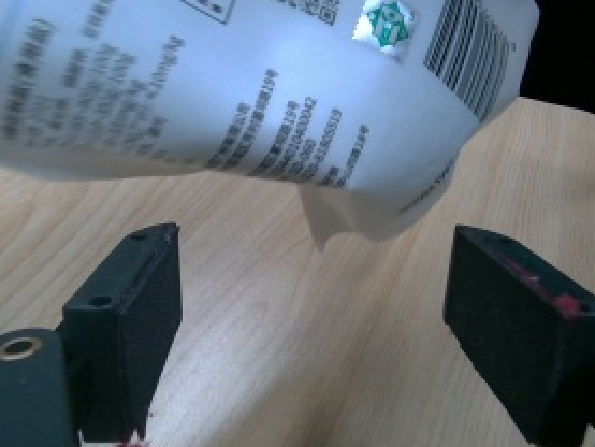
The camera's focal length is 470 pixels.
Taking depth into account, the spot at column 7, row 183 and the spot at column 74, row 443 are 22.2 centimeters apart.
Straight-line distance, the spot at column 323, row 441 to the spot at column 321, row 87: 10.4 centimeters.
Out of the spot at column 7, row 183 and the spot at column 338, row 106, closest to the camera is the spot at column 338, row 106.
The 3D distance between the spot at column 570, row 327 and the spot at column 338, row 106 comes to 5.5 centimeters.
